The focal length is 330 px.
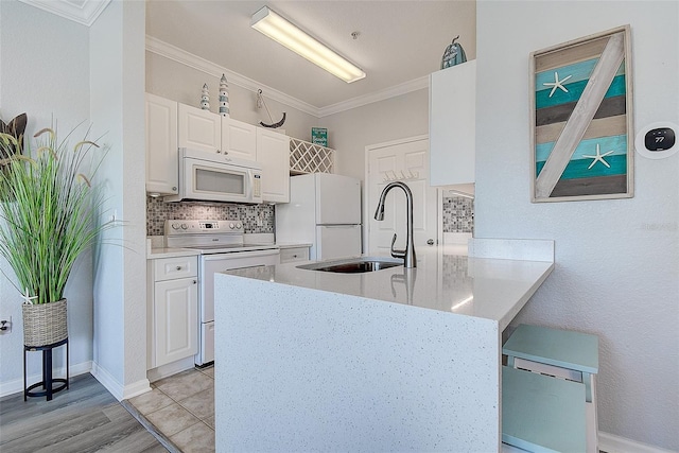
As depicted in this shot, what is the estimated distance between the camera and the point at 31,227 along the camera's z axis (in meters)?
1.87

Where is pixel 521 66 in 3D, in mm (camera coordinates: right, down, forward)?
(869, -766, 1555)

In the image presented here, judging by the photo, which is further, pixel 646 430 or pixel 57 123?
pixel 57 123

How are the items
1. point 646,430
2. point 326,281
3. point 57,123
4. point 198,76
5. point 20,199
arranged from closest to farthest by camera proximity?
point 326,281, point 646,430, point 20,199, point 57,123, point 198,76

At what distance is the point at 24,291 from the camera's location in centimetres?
194

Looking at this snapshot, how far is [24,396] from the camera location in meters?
1.92

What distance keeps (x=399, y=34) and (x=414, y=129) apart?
1.11 meters

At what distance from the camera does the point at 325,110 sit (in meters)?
4.29

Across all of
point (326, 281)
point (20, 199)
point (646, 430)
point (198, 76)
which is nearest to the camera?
point (326, 281)

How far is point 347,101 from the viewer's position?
4.05m

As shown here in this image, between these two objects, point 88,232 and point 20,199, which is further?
point 88,232

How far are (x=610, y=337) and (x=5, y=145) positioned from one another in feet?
10.5

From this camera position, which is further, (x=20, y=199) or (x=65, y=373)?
(x=65, y=373)

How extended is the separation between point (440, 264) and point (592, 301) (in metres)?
0.69

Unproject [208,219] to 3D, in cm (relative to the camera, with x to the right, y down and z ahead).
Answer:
(-124, -7, 309)

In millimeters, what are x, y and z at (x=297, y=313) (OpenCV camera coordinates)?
(-108, 224, 836)

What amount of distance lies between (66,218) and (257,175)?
57.7 inches

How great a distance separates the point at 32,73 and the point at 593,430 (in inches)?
129

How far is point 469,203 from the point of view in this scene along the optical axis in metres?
3.23

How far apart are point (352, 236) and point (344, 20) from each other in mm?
2141

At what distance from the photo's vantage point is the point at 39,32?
2119 millimetres

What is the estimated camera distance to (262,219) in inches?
144

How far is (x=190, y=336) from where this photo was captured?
2.36 metres
